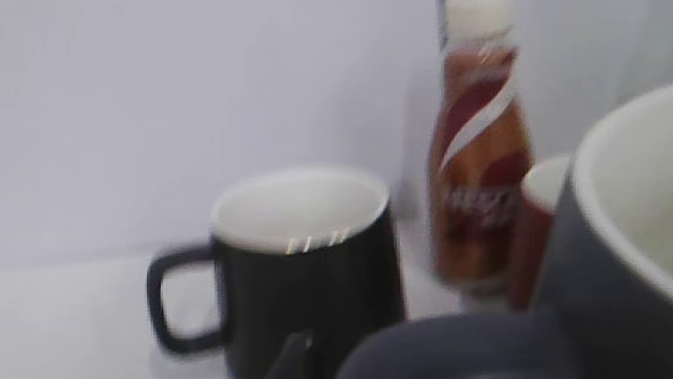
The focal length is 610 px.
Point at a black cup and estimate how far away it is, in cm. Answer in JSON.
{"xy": [302, 251], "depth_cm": 23.8}
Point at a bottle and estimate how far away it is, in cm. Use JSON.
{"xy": [479, 160], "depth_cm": 31.7}
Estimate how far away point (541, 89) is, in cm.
41.9
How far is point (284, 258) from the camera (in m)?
0.239
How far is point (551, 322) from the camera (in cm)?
8.4
